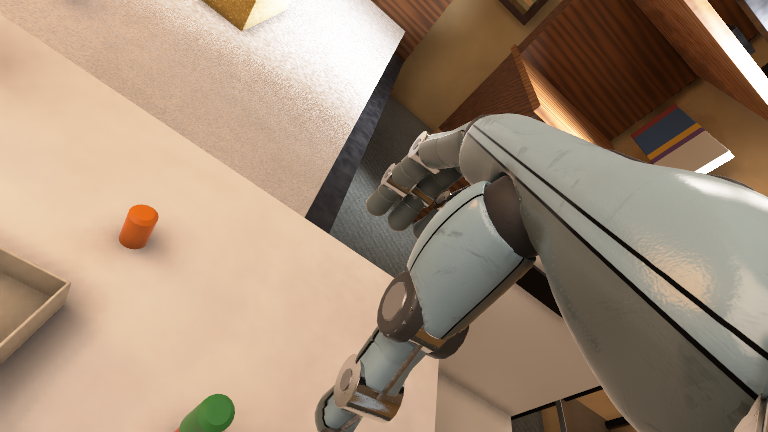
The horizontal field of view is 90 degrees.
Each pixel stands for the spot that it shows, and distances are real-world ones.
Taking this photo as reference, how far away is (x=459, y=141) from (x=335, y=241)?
0.534m

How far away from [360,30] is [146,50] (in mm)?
1308

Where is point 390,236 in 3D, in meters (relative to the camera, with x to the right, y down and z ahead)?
(0.034, 0.108, 2.021)

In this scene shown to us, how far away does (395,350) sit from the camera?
125mm

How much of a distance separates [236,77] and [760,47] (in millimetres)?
2812

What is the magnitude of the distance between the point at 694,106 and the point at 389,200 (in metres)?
2.850

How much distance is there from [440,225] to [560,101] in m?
2.457

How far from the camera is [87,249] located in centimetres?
42.3

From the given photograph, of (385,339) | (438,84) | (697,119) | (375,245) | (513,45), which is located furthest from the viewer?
(438,84)

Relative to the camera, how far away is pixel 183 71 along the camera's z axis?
0.991m

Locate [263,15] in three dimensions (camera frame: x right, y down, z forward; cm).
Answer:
(-43.4, -72.2, 137.7)

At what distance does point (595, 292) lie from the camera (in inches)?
2.53

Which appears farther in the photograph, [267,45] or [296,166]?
[267,45]

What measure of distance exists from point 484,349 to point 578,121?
1.831 m

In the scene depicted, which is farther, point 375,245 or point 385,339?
point 375,245

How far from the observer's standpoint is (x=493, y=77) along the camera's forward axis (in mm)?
2583

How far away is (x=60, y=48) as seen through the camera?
79.9 centimetres

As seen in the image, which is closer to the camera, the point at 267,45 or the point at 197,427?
the point at 197,427

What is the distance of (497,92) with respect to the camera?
2.337 meters

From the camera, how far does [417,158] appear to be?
0.675ft

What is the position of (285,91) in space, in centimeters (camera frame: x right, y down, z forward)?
(-31.8, -40.2, 123.4)

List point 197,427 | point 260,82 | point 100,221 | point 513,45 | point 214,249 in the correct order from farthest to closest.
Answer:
point 513,45 > point 260,82 > point 214,249 > point 100,221 > point 197,427

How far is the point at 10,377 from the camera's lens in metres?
0.328
